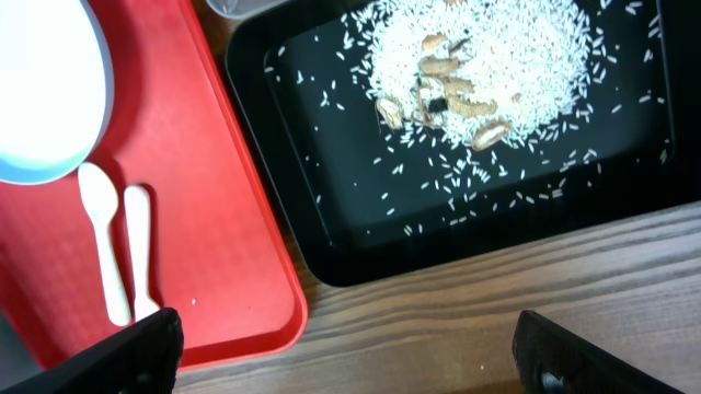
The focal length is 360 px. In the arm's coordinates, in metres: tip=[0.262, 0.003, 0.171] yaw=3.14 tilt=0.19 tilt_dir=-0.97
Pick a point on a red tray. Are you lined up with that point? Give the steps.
Red tray: at (171, 148)
Going straight down, the gripper lands at: (374, 179)
Error right in the picture ≈ -0.161 m
Error up in the picture ≈ 0.020 m
Picture right, in the arm's axes = (cos(yaw), sin(yaw)) = (cos(3.14), sin(3.14)) = (-1.000, 0.002)
Picture up, in the arm's axes = (-sin(yaw), cos(yaw)) = (-0.002, -1.000)
Move = error right × picture right + error up × picture up = -0.161 × (-1.000, 0.002) + 0.020 × (-0.002, -1.000) = (0.161, -0.020) m
New position = tip + move = (0.262, 0.003) + (0.161, -0.020) = (0.423, -0.017) m
Distance to move = √(0.161² + (-0.020)²) = 0.162 m
Lined up (within 0.02 m)? 0.162 ≥ 0.02, so no
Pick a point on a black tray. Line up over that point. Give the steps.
Black tray: at (356, 246)
Going straight down, the gripper lands at: (374, 179)
Error right in the picture ≈ -0.013 m
Error up in the picture ≈ -0.056 m
Picture right, in the arm's axes = (cos(yaw), sin(yaw)) = (cos(3.14), sin(3.14)) = (-1.000, 0.002)
Picture up, in the arm's axes = (-sin(yaw), cos(yaw)) = (-0.002, -1.000)
Move = error right × picture right + error up × picture up = -0.013 × (-1.000, 0.002) + (-0.056) × (-0.002, -1.000) = (0.013, 0.056) m
New position = tip + move = (0.262, 0.003) + (0.013, 0.056) = (0.275, 0.059) m
Distance to move = √(0.013² + 0.056²) = 0.057 m
Lined up to begin with (within 0.02 m)? 0.057 ≥ 0.02, so no
